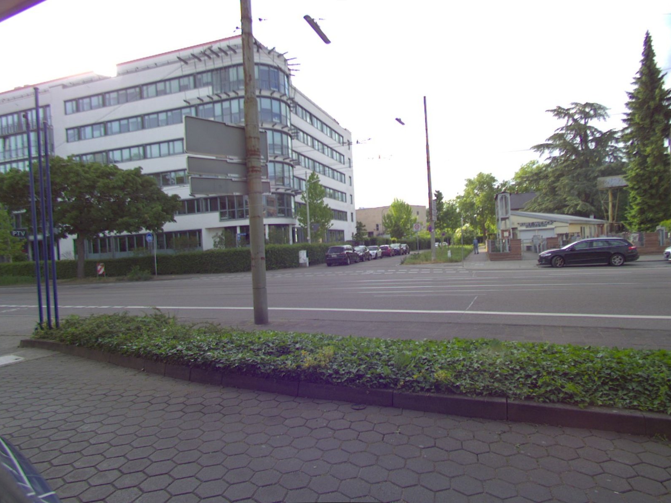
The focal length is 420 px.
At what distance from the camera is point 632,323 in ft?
26.0

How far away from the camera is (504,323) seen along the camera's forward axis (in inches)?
322

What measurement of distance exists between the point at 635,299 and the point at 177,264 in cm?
3129

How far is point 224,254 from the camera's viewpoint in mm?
32481

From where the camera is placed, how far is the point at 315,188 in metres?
42.0

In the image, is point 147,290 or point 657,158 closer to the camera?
point 147,290

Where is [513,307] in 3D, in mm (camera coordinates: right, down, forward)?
(4424, 1365, 10327)

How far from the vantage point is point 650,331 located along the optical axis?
6815 mm

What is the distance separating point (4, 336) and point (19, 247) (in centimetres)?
4183

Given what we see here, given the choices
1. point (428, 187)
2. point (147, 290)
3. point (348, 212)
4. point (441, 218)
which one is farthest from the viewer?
point (348, 212)

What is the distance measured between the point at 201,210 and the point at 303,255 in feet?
47.7

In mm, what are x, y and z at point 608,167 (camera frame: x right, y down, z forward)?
(43820, -13061, 66201)

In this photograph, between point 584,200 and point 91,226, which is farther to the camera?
point 584,200

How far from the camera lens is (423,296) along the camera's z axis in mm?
13041

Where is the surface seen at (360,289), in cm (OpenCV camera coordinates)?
(100, 145, 1629)

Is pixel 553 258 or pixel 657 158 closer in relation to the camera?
pixel 553 258

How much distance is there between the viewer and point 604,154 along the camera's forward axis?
70.9 metres

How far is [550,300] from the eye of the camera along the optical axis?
36.0ft

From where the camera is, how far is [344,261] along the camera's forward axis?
33614 mm

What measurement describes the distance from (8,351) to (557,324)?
34.1ft

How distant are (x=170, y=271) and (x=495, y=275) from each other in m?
25.7

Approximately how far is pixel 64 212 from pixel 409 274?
25.5 m

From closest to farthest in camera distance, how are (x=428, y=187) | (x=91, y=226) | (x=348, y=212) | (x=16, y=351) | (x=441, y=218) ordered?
(x=16, y=351) → (x=428, y=187) → (x=91, y=226) → (x=441, y=218) → (x=348, y=212)
